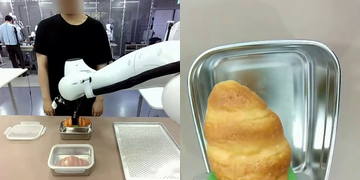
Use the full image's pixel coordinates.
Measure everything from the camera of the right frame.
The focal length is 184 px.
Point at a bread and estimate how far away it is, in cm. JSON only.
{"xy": [246, 149], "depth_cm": 9.3}
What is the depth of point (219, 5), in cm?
16.7
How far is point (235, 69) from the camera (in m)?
0.191
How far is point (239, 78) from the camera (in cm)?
19.6
